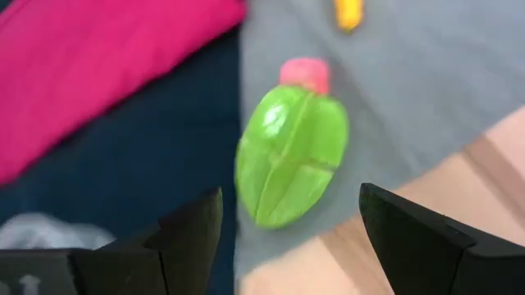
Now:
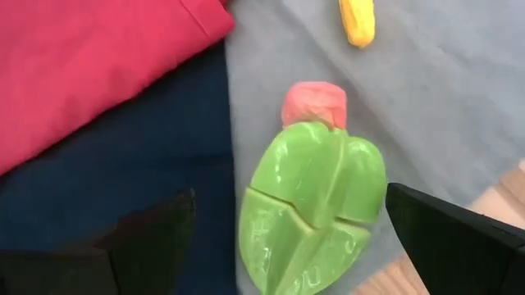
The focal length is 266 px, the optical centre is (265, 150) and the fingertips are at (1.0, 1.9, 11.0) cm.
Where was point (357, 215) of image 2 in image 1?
[321, 158]
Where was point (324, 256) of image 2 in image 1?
[295, 190]
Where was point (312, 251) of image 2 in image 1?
[285, 184]
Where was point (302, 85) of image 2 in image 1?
[292, 60]
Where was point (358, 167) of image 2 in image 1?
[325, 122]
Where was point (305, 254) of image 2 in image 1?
[280, 185]
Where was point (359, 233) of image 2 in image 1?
[323, 174]
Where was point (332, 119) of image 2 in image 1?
[312, 86]
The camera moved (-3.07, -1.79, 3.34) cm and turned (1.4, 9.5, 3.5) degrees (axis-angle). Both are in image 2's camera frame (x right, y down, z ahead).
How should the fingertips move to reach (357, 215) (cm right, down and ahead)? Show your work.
In image 1: (321, 158)
Lens distortion: small
With the camera's turn undone = (321, 158) rotated by (-1.4, -9.5, -3.5) degrees = (277, 162)
Parallax in x = 277 − 357 = -80 px
Pixels from centre = 277 − 265 = 12 px
Depth = (focal length × move right − pixels from centre × move ahead) ÷ parallax = (266 × (-3.07) − 12 × 3.34) ÷ (-80) = (-816.62 − 40.08) ÷ (-80) = -856.7 ÷ (-80) = 10.7 cm
Right of the camera = (x − centre x) × depth ÷ focal length = (357 − 265) × 10.7 ÷ 266 = 3.7 cm
Down from the camera = (y − centre y) × depth ÷ focal length = (215 − 150) × 10.7 ÷ 266 = 2.6 cm
Offset = (right, down, depth) − fingertips = (3.7, 2.6, 10.7) − (1.0, 1.9, 11.0) = (2.7, 0.7, -0.3) cm
Between the fingers? maybe
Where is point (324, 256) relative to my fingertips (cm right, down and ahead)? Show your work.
In image 1: (295, 190)
Lens distortion: small
With the camera's turn undone = (295, 190) rotated by (-1.4, -9.5, -3.5) degrees = (253, 196)
Parallax in x = 253 − 324 = -71 px
Pixels from centre = 253 − 265 = -12 px
Depth = (focal length × move right − pixels from centre × move ahead) ÷ parallax = (266 × (-3.07) − (-12) × 3.34) ÷ (-71) = (-816.62 − (-40.08)) ÷ (-71) = -776.54 ÷ (-71) = 10.9 cm
Right of the camera = (x − centre x) × depth ÷ focal length = (324 − 265) × 10.9 ÷ 266 = 2.4 cm
Down from the camera = (y − centre y) × depth ÷ focal length = (256 − 150) × 10.9 ÷ 266 = 4.3 cm
Offset = (right, down, depth) − fingertips = (2.4, 4.3, 10.9) − (1.0, 1.9, 11.0) = (1.4, 2.4, -0.1) cm
Between the fingers? no
